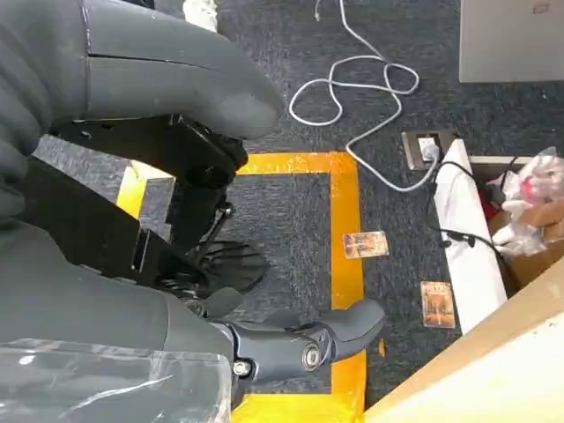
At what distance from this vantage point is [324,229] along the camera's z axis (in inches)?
33.84

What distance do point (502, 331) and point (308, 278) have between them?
65.7cm

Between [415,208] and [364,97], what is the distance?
37.5 centimetres

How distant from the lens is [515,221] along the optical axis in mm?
694

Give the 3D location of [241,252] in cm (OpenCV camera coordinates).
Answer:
(-8.7, 8.9, 82.8)

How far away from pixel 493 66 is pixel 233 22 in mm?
797

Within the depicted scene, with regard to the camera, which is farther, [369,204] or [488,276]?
[369,204]

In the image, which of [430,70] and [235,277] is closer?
[235,277]

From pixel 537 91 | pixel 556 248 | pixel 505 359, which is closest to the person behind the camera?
pixel 505 359

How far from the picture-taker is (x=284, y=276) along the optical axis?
0.805 meters

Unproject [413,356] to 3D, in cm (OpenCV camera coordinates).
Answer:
(25.0, 27.5, 71.7)

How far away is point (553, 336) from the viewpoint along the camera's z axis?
132 millimetres

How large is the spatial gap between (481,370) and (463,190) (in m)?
0.585

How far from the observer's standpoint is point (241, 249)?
2.726 feet

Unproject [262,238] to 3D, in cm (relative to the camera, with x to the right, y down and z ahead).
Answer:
(-4.4, 6.0, 84.9)

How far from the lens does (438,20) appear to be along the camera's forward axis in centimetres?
125.7

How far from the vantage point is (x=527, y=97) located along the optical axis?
1.071 m

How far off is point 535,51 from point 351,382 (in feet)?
3.217

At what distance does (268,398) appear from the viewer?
2.234 ft

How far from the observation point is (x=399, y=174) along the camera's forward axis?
0.937m

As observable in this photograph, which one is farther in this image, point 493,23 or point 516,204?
point 493,23

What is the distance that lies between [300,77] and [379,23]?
14.60 inches

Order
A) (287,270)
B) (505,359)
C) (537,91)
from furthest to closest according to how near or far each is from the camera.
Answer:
(537,91), (287,270), (505,359)
